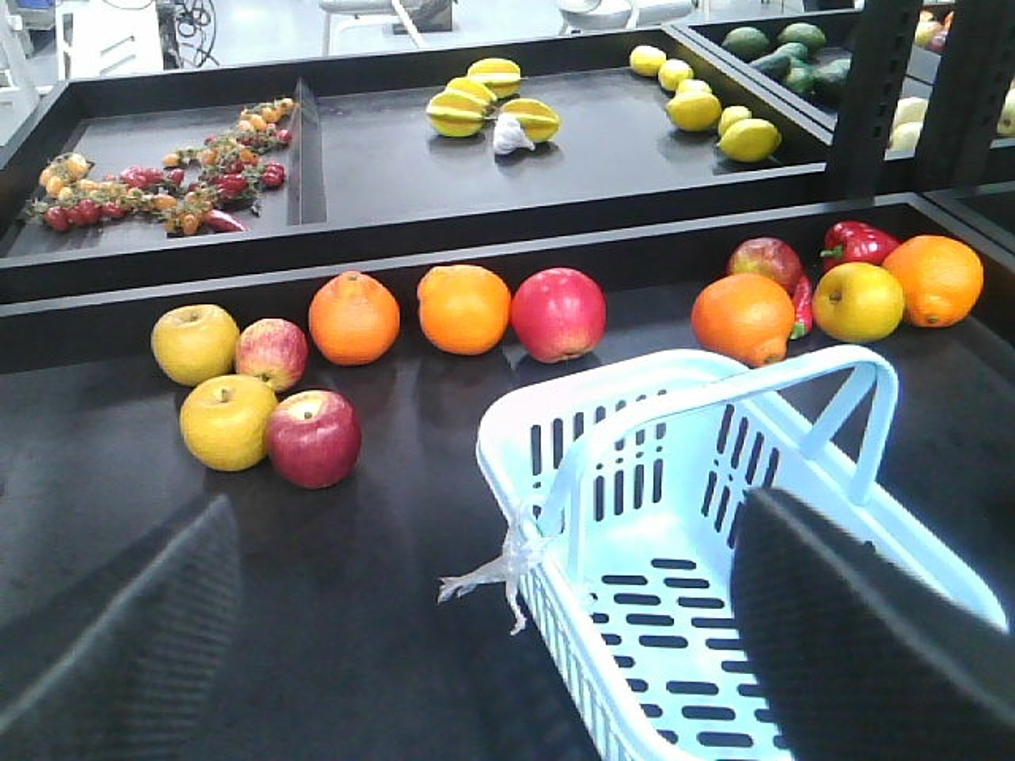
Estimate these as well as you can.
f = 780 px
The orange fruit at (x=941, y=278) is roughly 8 centimeters across.
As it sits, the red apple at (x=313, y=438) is 7 centimeters tall.
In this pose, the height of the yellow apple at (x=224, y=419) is 6 centimeters.
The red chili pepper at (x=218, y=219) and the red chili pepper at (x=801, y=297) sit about 73 centimeters from each other.
